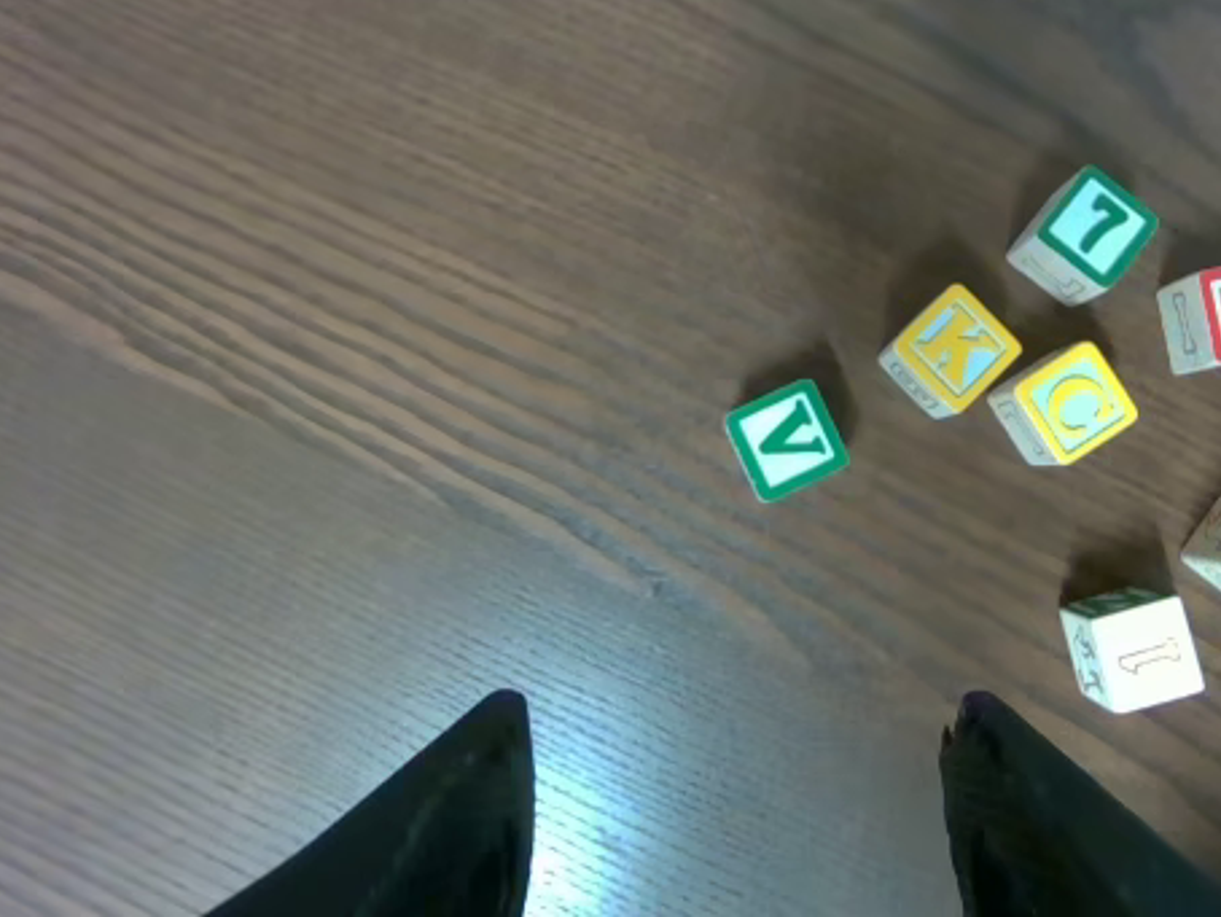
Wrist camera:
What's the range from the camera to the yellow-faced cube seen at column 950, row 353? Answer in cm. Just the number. 27.1
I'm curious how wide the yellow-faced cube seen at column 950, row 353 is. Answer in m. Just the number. 0.034
